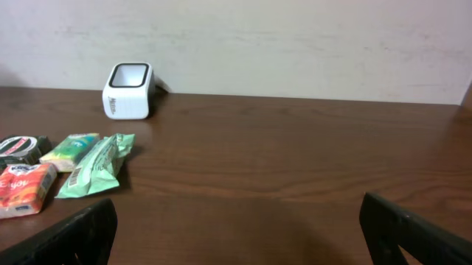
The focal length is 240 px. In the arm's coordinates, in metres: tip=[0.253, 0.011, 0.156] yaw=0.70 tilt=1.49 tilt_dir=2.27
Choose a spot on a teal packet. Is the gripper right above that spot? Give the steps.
Teal packet: at (92, 177)
Going straight down, the gripper lands: below the picture
Gap right in the picture ≈ -0.177 m
Gap up in the picture ≈ 0.164 m
Picture right, in the arm's axes = (cos(yaw), sin(yaw)) = (cos(0.70), sin(0.70)) = (0.765, 0.644)
Picture up, in the arm's axes = (-sin(yaw), cos(yaw)) = (-0.644, 0.765)
Move = gap right × picture right + gap up × picture up = -0.177 × (0.765, 0.644) + 0.164 × (-0.644, 0.765) = (-0.241, 0.011) m
Target = tip + move = (0.253, 0.011) + (-0.241, 0.011) = (0.012, 0.022) m
Distance to move = √((-0.241)² + 0.011²) = 0.241 m
Lined up (within 0.02 m)? 0.241 ≥ 0.02, so no
